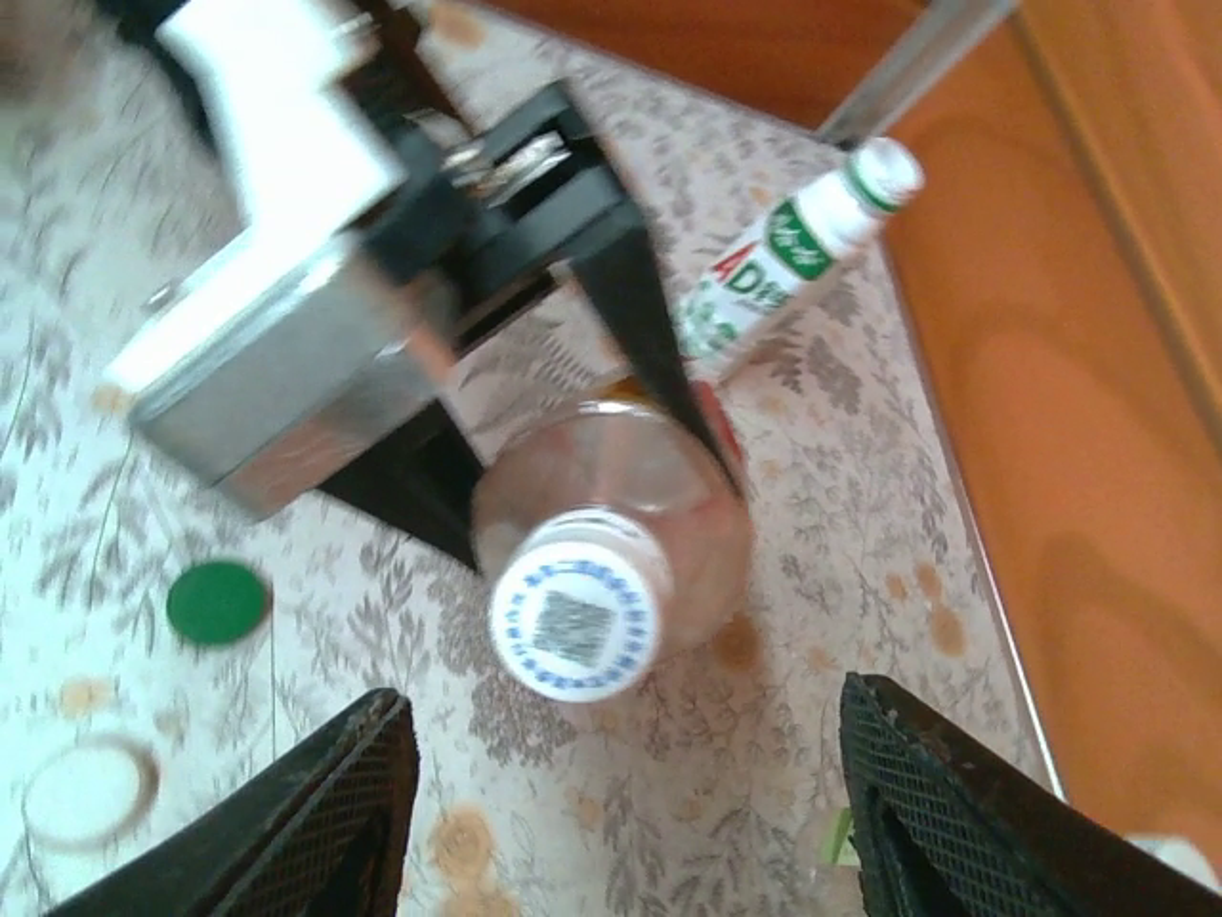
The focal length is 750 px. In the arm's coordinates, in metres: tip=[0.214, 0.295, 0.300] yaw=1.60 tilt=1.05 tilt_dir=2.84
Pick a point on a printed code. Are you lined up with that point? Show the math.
Printed code: pixel (569, 629)
Where the gripper would land if lowered straight down: (299, 816)
Gap right in the picture ≈ 0.002 m
Gap up in the picture ≈ 0.017 m
Picture right, in the arm's axes = (cos(yaw), sin(yaw)) = (cos(1.60), sin(1.60)) = (-0.029, 1.000)
Picture up, in the arm's axes = (-sin(yaw), cos(yaw)) = (-1.000, -0.029)
Move = gap right * picture right + gap up * picture up = 0.002 * (-0.029, 1.000) + 0.017 * (-1.000, -0.029) = (-0.017, 0.002) m
Target = tip + move = (0.214, 0.295) + (-0.017, 0.002) = (0.197, 0.297) m
Length of the move = sqrt((-0.017)^2 + 0.002^2) = 0.017 m
Lined up (within 0.02 m)? 0.017 < 0.02, so yes
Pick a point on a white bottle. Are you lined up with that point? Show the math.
White bottle: pixel (791, 256)
Where the gripper would land if lowered straight down: (299, 816)
Gap right in the picture ≈ 0.199 m
Gap up in the picture ≈ 0.292 m
Picture right, in the arm's axes = (cos(yaw), sin(yaw)) = (cos(1.60), sin(1.60)) = (-0.029, 1.000)
Picture up, in the arm's axes = (-sin(yaw), cos(yaw)) = (-1.000, -0.029)
Move = gap right * picture right + gap up * picture up = 0.199 * (-0.029, 1.000) + 0.292 * (-1.000, -0.029) = (-0.298, 0.191) m
Target = tip + move = (0.214, 0.295) + (-0.298, 0.191) = (-0.084, 0.486) m
Length of the move = sqrt((-0.298)^2 + 0.191^2) = 0.354 m
Lined up (within 0.02 m)? 0.354 >= 0.02, so no
